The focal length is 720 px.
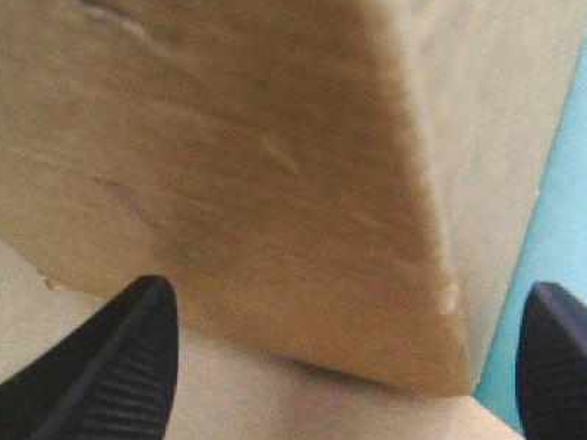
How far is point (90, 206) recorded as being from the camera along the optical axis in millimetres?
131

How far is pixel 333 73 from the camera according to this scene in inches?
2.64

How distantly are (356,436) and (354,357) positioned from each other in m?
0.03

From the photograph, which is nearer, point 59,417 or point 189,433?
point 59,417

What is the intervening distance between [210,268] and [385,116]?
2.95 inches

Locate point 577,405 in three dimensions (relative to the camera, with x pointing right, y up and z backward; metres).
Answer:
(0.037, -0.024, -0.097)

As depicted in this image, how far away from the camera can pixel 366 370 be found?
16.8 cm

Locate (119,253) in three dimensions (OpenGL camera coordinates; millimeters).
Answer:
(-36, -7, -154)

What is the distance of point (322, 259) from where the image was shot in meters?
0.11

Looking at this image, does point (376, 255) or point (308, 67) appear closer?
point (308, 67)

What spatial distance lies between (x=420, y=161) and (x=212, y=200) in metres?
0.04

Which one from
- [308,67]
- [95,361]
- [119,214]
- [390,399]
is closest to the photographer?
[308,67]

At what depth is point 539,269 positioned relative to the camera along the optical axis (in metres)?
0.18

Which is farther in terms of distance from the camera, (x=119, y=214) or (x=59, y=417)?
(x=119, y=214)

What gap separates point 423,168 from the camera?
0.08 metres

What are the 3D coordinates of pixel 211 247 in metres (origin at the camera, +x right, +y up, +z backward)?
(-0.014, -0.005, -0.128)

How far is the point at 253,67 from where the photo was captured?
71 mm

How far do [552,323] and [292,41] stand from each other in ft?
0.20

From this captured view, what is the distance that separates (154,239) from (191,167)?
0.04 metres

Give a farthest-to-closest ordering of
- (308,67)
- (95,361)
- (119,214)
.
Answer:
(119,214)
(95,361)
(308,67)

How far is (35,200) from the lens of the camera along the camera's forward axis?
13.9 centimetres

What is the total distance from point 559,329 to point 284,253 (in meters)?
0.04

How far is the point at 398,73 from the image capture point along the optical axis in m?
0.07
